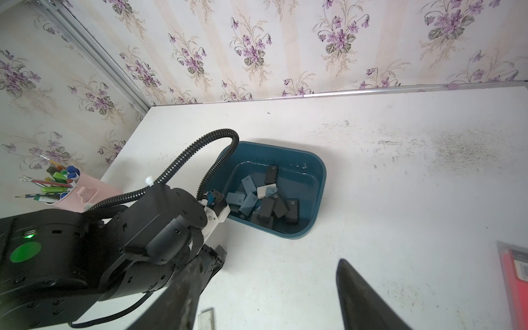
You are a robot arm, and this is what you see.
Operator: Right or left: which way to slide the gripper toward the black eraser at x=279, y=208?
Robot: right
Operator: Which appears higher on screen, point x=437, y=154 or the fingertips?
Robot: point x=437, y=154
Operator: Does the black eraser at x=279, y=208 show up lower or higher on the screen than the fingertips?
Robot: higher
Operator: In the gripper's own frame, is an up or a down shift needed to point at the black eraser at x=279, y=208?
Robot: down
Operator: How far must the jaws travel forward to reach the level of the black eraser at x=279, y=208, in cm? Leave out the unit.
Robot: 23.4
